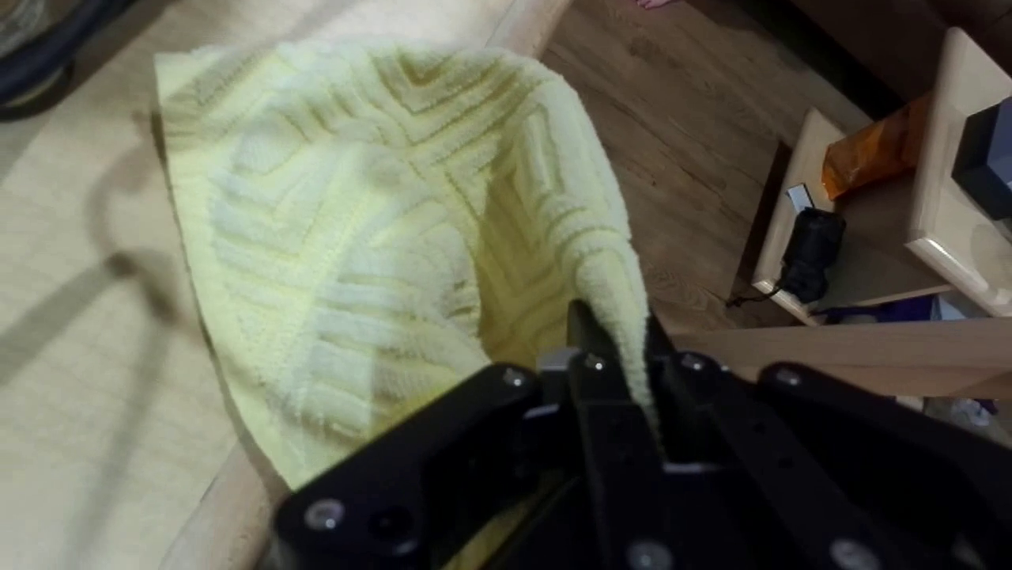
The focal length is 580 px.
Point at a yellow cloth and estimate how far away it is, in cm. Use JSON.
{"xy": [398, 199], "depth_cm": 20.6}
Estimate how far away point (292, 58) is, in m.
0.20
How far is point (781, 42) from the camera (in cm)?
154.5
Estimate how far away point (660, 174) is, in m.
1.29
